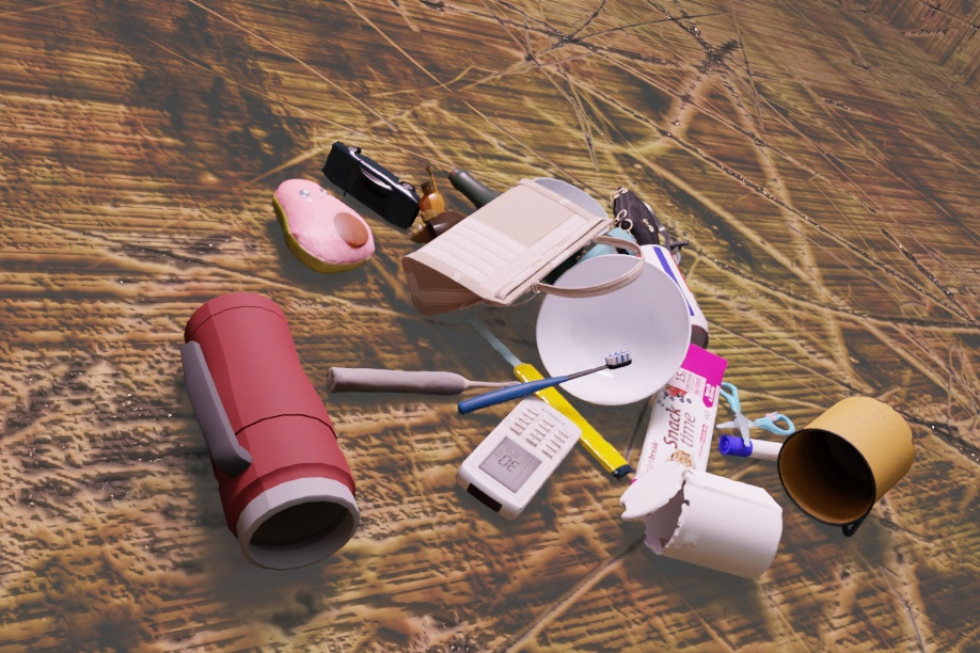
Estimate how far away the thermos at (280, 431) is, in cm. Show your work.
Opposite edges: (228, 294), (308, 565)
True span across the line of sight ≈ 19.5 cm
Apparent span = √((308 − 228)² + (565 − 294)²) = 283 px
Focal length ≈ 980 px
Depth = focal length × true span / apparent span = 980 × 19.5 / 283 = 67.5 cm
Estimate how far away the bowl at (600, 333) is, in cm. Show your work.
Opposite edges: (535, 329), (690, 329)
True span across the line of sight ≈ 14.9 cm
Apparent span = 690 − 535 = 155 px
Depth = focal length × true span / apparent span = 980 × 14.9 / 155 = 94.2 cm
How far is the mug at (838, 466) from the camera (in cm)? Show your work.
Opposite edges: (891, 407), (800, 508)
True span across the line of sight ≈ 13.2 cm
Apparent span = √((891 − 800)² + (508 − 407)²) = 136 px
Depth = focal length × true span / apparent span = 980 × 13.2 / 136 = 95.1 cm
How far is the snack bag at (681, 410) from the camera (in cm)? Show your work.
Opposite edges: (724, 358), (638, 476)
True span across the line of sight ≈ 13.8 cm
Apparent span = √((724 − 638)² + (476 − 358)²) = 146 px
Depth = focal length × true span / apparent span = 980 × 13.8 / 146 = 92.6 cm
